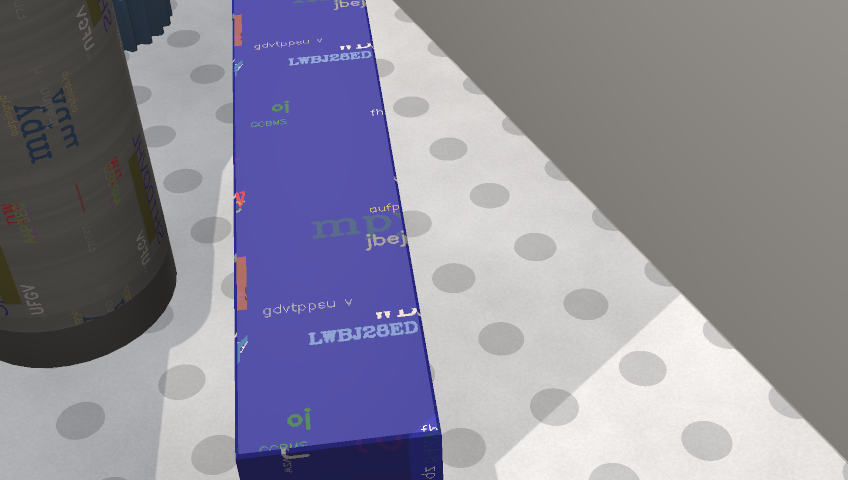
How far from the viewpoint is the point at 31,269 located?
0.310 metres

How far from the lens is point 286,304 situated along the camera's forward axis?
295 millimetres

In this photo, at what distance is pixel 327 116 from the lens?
1.166 feet

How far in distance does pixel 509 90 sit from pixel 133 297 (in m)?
0.692

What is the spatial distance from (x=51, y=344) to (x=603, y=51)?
578mm

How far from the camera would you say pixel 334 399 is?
27.1cm

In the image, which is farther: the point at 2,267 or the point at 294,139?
the point at 294,139

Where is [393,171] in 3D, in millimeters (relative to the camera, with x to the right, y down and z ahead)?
(-9, -20, 334)

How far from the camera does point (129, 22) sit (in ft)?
1.483

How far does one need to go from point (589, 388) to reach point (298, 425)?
0.094 metres

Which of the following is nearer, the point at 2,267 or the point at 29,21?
the point at 29,21

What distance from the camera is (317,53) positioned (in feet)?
1.253

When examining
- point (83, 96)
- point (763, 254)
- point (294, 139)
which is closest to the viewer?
point (83, 96)

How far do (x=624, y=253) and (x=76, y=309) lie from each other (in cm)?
16.5

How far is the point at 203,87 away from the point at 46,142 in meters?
0.156

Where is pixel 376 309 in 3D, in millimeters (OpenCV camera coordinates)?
(-12, 18, 293)

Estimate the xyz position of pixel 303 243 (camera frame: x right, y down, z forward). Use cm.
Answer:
(-3.2, 0.1, 31.2)

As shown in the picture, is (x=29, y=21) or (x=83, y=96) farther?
(x=83, y=96)

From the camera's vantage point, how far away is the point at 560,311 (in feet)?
1.134

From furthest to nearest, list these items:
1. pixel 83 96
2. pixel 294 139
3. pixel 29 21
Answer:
1. pixel 294 139
2. pixel 83 96
3. pixel 29 21

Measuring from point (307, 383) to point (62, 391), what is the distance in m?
0.092

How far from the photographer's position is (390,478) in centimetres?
27.2

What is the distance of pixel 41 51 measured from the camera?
0.900 ft
